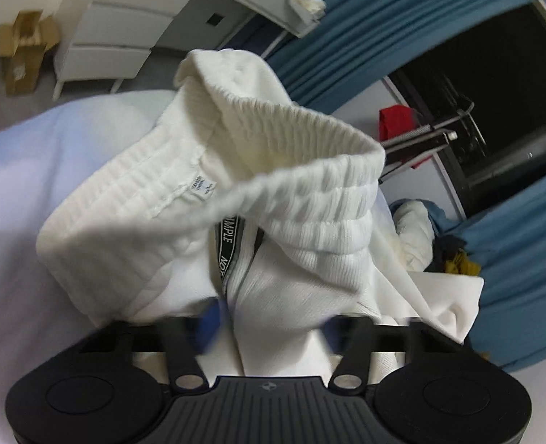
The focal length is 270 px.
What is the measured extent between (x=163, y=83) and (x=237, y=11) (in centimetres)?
81.2

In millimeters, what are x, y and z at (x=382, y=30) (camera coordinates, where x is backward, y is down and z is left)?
(-1344, -1238, -695)

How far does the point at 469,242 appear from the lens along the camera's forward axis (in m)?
1.31

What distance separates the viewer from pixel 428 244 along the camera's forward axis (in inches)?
46.83

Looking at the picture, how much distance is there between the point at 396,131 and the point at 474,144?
2.196 ft

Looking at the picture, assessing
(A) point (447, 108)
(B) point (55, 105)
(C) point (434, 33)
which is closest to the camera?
(B) point (55, 105)

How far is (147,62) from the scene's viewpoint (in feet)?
4.40

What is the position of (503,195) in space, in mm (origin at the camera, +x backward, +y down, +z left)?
(-1353, -201, -1541)

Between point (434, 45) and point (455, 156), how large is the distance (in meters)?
0.74

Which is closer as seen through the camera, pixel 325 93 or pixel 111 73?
pixel 111 73

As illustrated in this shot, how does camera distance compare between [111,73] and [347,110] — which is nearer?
[111,73]

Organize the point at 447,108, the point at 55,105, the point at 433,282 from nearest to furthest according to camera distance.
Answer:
the point at 433,282
the point at 55,105
the point at 447,108

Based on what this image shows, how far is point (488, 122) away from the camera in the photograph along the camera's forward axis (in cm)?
131.3

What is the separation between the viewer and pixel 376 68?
1.44 metres

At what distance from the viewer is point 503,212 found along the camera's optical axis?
114.4cm

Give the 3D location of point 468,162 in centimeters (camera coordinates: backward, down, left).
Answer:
(-146.5, -41.3, -129.5)

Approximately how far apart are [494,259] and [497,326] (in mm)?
519

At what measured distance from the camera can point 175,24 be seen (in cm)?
135.7

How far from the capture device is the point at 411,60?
144.2cm

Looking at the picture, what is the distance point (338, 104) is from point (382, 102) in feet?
0.97

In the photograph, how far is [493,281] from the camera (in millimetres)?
1327

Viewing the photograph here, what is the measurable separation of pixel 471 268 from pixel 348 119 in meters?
1.20

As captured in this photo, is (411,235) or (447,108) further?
(447,108)
